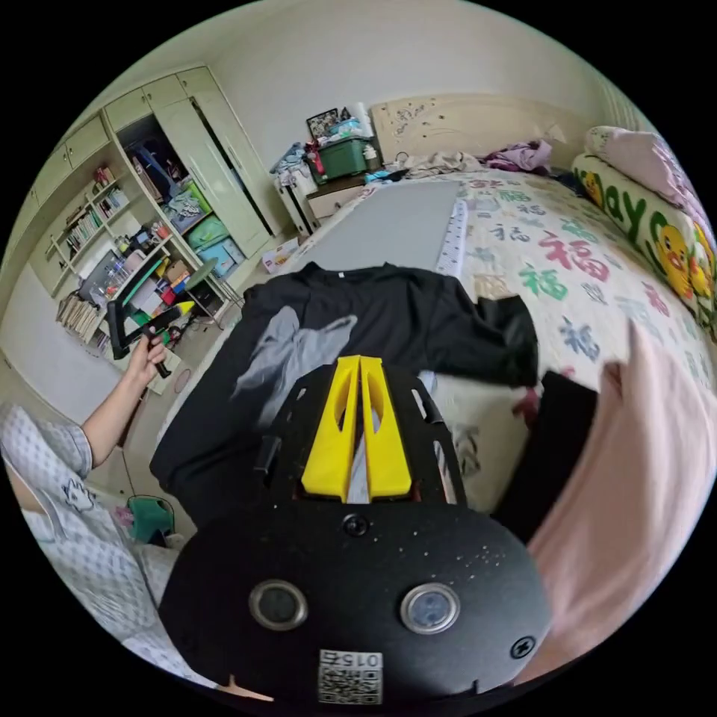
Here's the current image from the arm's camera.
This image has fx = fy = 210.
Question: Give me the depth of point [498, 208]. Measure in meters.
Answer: 0.519 m.

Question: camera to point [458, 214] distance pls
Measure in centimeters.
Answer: 54.1 cm.

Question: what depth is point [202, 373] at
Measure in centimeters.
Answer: 48.9 cm.

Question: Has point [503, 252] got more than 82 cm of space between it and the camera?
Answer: No.

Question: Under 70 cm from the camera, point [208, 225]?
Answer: No.

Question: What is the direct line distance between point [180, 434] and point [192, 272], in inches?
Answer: 76.3 in.

